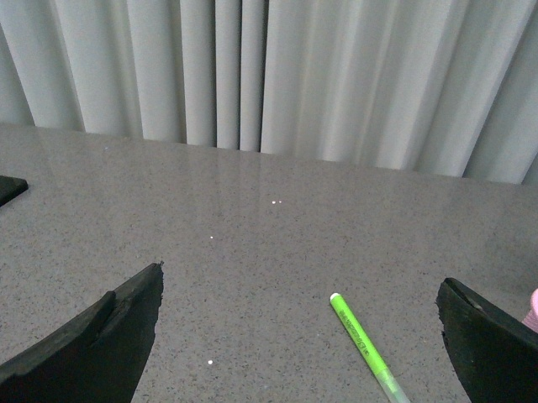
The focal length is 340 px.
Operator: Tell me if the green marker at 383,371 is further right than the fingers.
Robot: Yes
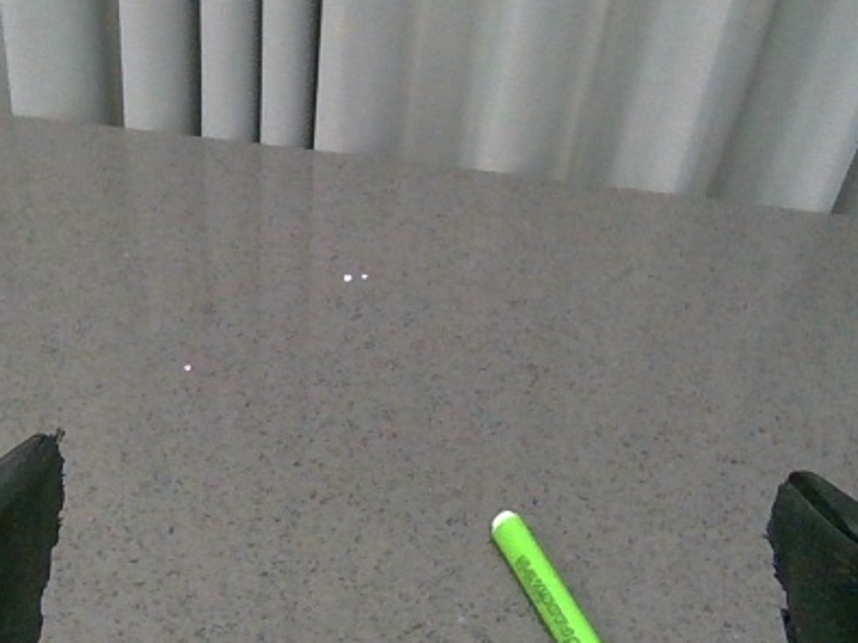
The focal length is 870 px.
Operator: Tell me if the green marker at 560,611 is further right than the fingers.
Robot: Yes
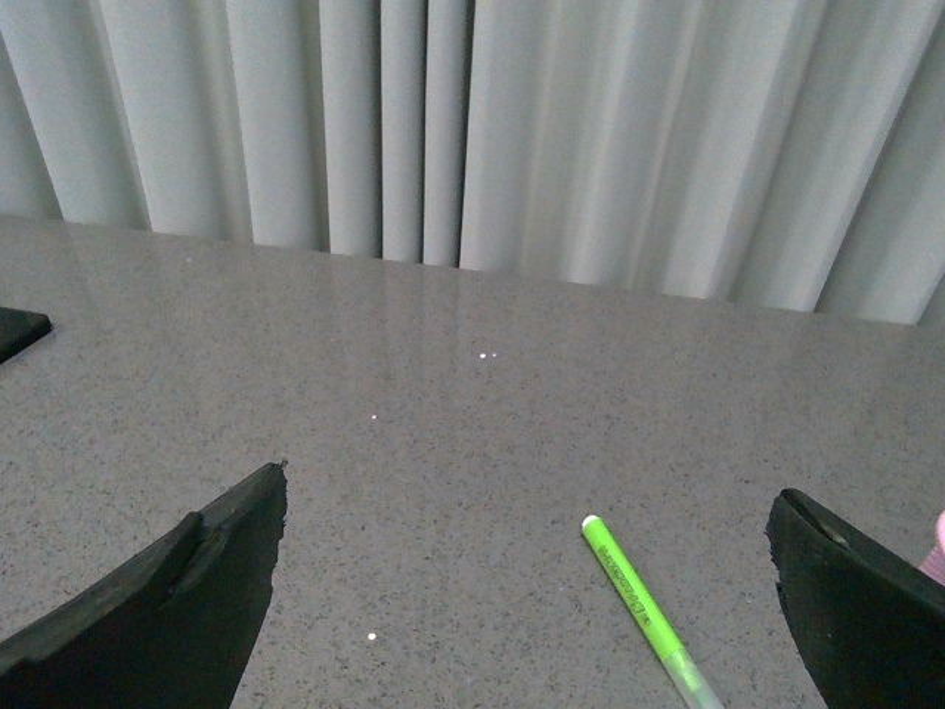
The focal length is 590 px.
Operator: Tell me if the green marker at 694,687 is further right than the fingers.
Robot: Yes
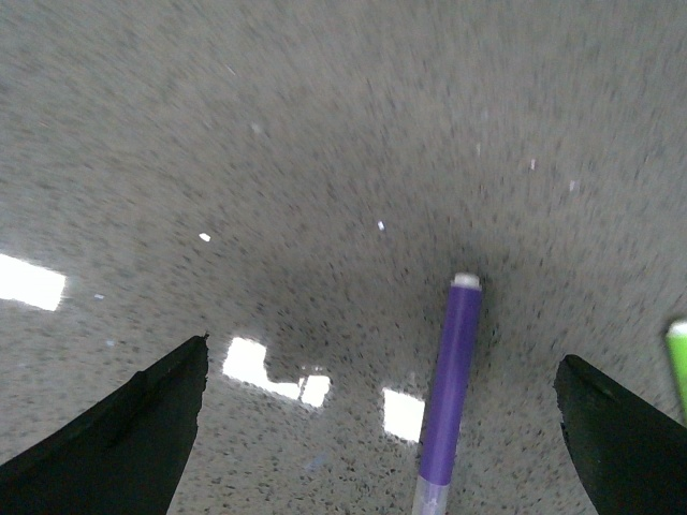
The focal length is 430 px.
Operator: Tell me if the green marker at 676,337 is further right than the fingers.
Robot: Yes
